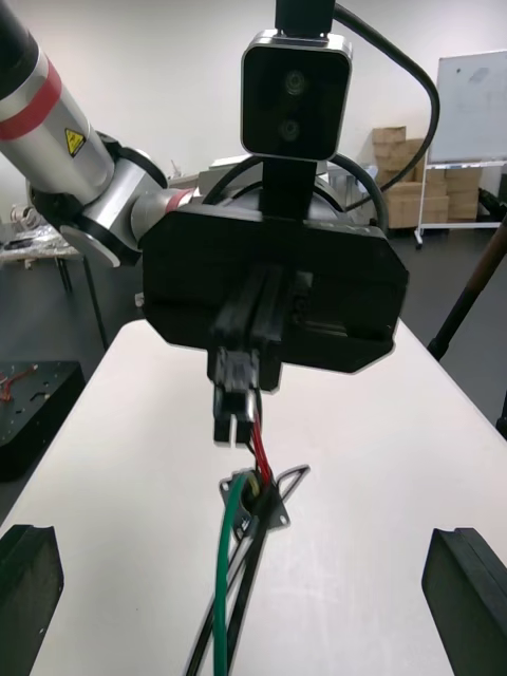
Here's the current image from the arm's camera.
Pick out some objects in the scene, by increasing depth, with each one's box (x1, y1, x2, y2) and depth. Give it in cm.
black cable: [203, 156, 262, 205], 27.8 cm
black tripod: [428, 215, 507, 439], 105.0 cm
whiteboard: [429, 51, 507, 164], 383.2 cm
cardboard box: [426, 169, 446, 184], 453.1 cm
cardboard box: [372, 127, 407, 145], 462.5 cm
cardboard box: [388, 195, 449, 229], 472.9 cm

